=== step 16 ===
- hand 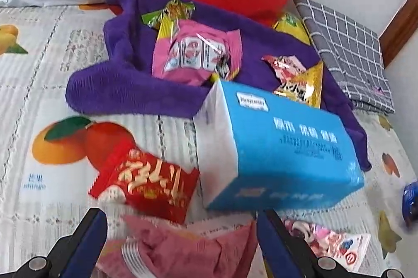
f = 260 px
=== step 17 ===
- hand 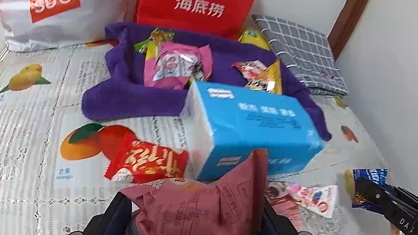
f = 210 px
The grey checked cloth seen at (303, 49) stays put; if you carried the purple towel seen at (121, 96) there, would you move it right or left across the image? right
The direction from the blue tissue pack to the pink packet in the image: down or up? up
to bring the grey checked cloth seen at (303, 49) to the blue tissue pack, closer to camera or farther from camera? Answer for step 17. closer
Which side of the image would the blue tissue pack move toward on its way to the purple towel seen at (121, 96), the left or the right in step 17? left
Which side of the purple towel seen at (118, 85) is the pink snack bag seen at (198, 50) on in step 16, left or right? right
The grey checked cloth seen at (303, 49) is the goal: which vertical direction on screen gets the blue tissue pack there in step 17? up
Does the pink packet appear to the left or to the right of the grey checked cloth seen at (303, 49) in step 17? left
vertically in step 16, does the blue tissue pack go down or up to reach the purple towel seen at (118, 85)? up
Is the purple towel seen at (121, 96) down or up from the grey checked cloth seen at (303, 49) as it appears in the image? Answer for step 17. down
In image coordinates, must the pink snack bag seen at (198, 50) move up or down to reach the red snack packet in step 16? down
